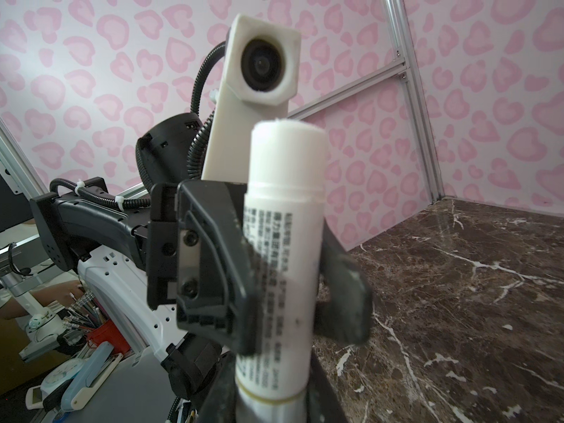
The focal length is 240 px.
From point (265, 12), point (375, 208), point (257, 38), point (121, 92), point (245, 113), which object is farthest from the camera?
point (375, 208)

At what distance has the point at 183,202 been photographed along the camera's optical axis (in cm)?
11.1

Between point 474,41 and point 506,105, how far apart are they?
0.498 ft

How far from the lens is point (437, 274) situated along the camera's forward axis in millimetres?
496

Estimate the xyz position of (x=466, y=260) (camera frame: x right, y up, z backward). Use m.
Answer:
(0.370, -0.092, -0.501)

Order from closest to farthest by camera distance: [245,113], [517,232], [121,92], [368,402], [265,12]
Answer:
1. [245,113]
2. [368,402]
3. [517,232]
4. [121,92]
5. [265,12]

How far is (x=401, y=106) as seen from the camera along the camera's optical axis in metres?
0.749

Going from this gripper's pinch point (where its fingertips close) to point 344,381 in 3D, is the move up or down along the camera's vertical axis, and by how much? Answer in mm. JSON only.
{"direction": "down", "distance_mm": 198}

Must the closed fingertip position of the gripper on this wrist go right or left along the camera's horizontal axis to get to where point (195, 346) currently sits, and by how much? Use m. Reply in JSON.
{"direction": "left", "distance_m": 0.133}

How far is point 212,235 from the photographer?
3.28 inches

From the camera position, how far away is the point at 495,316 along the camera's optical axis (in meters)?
0.380

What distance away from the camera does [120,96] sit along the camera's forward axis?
57.4 cm

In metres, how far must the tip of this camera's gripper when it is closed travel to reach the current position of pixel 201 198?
0.062

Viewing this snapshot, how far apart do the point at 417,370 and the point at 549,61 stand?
22.18 inches

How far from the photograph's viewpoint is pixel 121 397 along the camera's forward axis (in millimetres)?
526

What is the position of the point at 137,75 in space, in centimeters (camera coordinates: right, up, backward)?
(-36.5, 31.8, -57.6)

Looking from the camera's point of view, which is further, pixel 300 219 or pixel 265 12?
pixel 265 12

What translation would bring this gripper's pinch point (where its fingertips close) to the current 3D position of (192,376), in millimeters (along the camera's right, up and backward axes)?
(-128, -182, -254)

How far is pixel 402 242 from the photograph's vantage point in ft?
2.081

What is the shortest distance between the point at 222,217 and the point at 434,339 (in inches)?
17.17

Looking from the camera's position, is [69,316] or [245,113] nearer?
[245,113]

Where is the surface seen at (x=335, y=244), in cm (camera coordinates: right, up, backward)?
(1.7, -1.0, -7.7)

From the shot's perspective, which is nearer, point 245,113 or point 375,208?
point 245,113

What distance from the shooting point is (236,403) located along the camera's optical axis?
0.230ft

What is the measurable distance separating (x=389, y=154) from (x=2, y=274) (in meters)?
1.174

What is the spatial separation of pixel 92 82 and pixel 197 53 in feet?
0.863

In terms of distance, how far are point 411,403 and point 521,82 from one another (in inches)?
23.82
